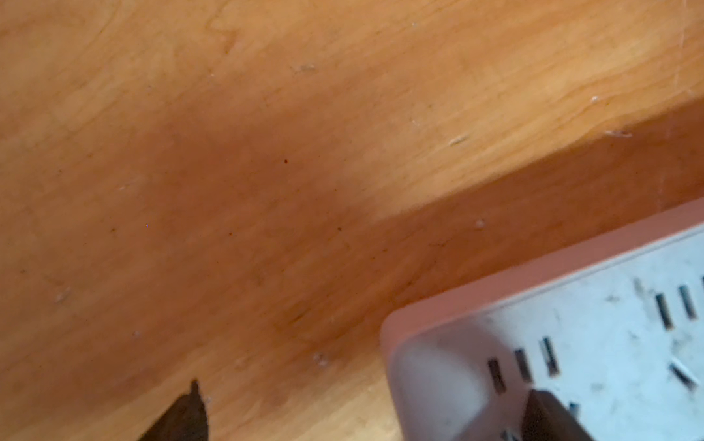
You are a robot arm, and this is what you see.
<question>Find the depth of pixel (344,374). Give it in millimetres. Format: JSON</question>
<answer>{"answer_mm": 125}</answer>
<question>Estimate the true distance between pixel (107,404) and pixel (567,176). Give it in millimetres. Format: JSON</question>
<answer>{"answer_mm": 139}</answer>
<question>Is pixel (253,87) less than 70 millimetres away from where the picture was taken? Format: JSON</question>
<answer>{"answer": false}</answer>
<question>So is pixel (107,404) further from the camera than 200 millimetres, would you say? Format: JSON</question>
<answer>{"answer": false}</answer>
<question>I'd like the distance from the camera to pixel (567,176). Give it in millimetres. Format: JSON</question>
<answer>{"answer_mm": 126}</answer>
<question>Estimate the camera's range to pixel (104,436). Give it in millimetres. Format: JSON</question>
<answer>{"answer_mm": 122}</answer>
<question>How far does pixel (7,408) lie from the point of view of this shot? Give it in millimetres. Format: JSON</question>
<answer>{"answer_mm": 120}</answer>
